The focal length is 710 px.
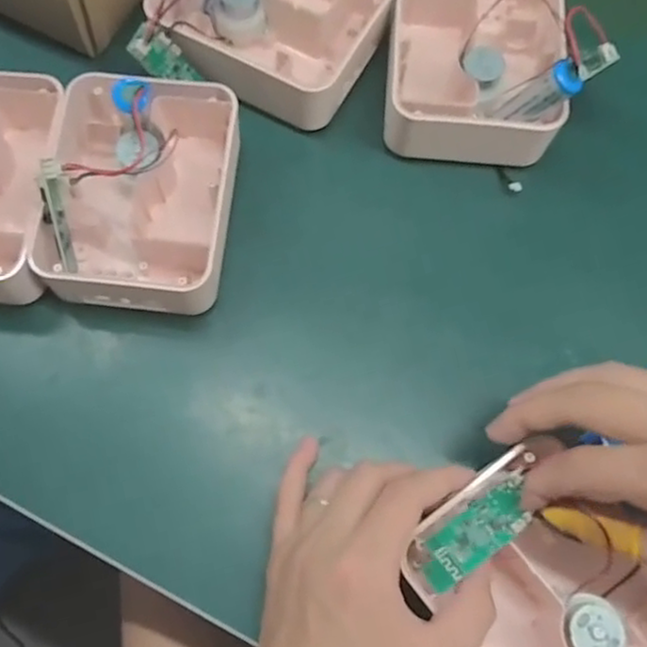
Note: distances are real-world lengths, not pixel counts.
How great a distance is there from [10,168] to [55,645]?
2.212 feet

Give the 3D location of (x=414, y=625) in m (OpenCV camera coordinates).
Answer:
(0.037, 0.128, 0.299)

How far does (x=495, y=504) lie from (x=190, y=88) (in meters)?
0.28

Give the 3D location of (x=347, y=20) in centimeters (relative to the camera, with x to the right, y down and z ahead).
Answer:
(1.3, -19.3, 46.4)

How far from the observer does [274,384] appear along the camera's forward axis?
434 millimetres

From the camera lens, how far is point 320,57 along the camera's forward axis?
453mm

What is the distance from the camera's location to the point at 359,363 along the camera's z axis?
0.45 meters

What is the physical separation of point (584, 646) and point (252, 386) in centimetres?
21.9

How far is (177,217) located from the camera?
41.5cm

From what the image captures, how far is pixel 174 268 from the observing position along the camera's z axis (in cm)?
40.3

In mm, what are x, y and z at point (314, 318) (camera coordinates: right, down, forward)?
(-8, -2, 441)

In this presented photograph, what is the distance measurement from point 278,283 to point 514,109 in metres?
0.17

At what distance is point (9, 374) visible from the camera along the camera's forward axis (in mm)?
406

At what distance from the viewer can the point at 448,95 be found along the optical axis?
0.44 m

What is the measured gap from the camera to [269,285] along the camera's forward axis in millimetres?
433

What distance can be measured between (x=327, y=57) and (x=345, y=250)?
0.406ft

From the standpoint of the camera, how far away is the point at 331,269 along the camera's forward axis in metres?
0.44
